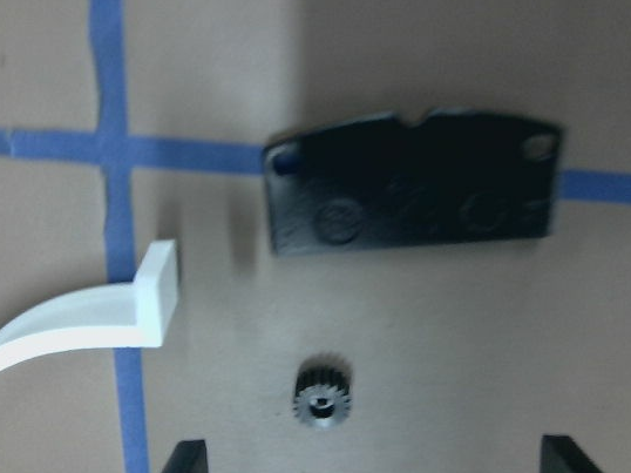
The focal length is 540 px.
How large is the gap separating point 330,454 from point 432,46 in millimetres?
169

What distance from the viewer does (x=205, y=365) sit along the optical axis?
219 mm

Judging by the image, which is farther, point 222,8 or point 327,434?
point 327,434

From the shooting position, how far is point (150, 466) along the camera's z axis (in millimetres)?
234

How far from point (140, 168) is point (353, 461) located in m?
0.151

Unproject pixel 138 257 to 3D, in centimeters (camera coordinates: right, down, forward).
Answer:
(-6.5, 0.8, 20.2)

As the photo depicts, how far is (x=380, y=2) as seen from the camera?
0.176 meters

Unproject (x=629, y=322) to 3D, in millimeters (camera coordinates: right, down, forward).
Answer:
(124, 34, 212)

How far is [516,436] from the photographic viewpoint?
0.230m

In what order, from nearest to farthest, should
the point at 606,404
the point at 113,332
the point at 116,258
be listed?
the point at 113,332 → the point at 116,258 → the point at 606,404

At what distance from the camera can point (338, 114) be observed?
0.186 meters

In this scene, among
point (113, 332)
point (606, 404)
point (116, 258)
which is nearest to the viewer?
point (113, 332)

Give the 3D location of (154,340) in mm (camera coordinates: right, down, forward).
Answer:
(-52, 34, 177)

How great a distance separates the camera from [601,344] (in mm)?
215

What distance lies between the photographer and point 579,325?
213 millimetres

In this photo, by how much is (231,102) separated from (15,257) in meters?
0.099

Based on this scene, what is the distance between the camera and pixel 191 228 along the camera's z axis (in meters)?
0.199

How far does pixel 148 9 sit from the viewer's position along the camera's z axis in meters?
0.177

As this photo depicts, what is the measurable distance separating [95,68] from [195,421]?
142mm

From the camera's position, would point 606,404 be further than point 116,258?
Yes

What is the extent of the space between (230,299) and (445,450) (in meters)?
0.115

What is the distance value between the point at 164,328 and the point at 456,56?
0.132 metres

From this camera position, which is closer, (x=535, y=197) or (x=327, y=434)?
(x=535, y=197)
